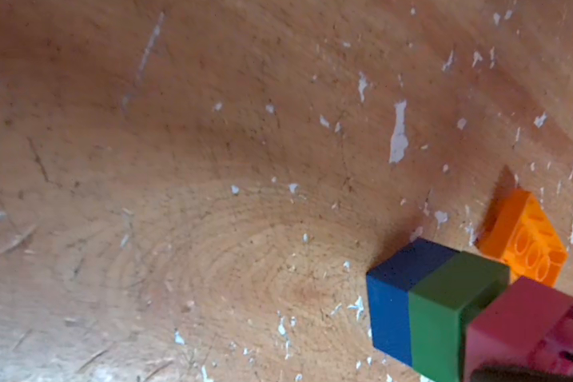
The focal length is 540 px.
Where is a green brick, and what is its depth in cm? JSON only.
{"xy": [447, 300], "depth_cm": 16.8}
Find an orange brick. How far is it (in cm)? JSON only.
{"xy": [521, 240], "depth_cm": 24.0}
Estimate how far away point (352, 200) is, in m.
0.18
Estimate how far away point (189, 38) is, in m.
0.12
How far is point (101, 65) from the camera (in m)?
0.11
